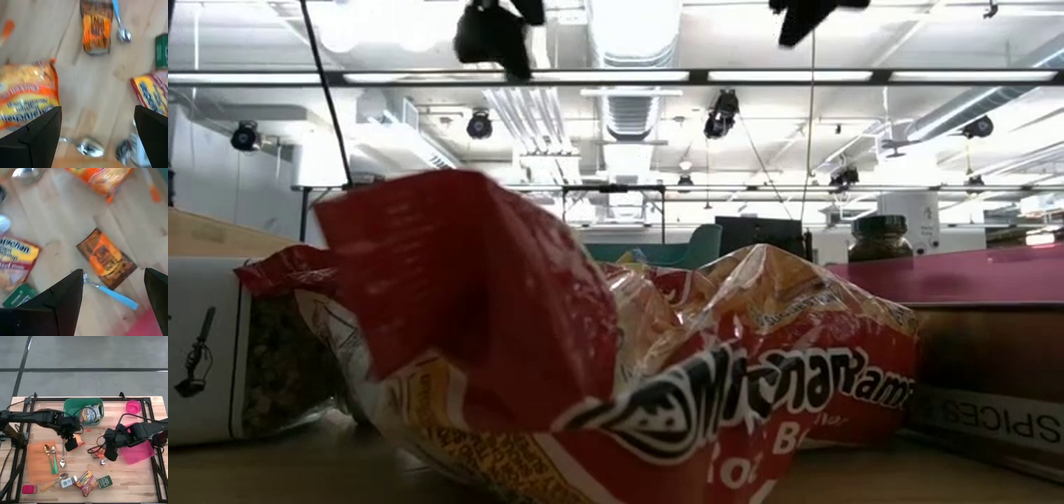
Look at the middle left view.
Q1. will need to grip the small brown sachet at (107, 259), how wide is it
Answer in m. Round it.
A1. Approx. 0.07 m.

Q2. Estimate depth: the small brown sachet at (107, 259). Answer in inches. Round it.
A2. Approx. 13 in.

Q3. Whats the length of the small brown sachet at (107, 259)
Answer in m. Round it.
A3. Approx. 0.12 m.

